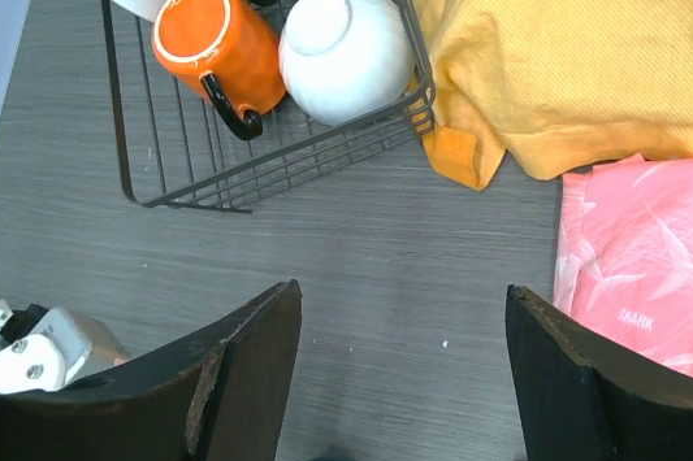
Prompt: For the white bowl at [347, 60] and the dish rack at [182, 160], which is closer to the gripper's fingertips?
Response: the white bowl

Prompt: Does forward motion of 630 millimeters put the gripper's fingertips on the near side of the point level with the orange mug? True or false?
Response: false

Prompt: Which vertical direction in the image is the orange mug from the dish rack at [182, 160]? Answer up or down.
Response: up

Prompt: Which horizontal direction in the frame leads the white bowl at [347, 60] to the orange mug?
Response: left

